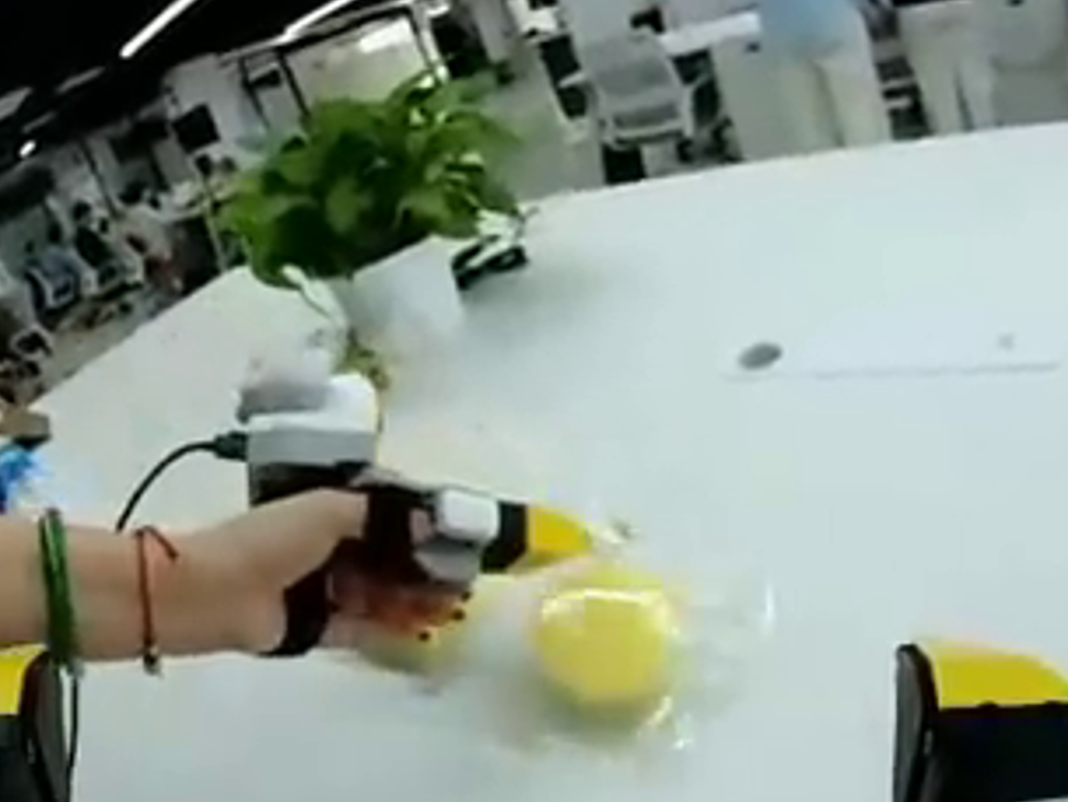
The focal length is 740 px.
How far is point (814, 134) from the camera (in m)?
2.744
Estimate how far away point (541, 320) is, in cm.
85.9
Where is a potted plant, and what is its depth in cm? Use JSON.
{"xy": [358, 204], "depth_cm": 76.0}
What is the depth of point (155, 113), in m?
5.417
